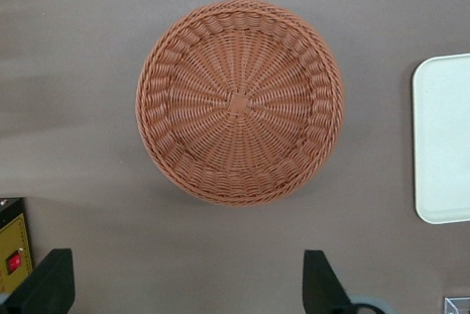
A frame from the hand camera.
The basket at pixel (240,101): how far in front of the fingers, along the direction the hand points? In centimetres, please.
~43.9 cm.
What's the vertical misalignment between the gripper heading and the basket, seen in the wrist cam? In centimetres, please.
Up by 2.4 cm.
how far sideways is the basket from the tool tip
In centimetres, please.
Right by 4.5 cm.
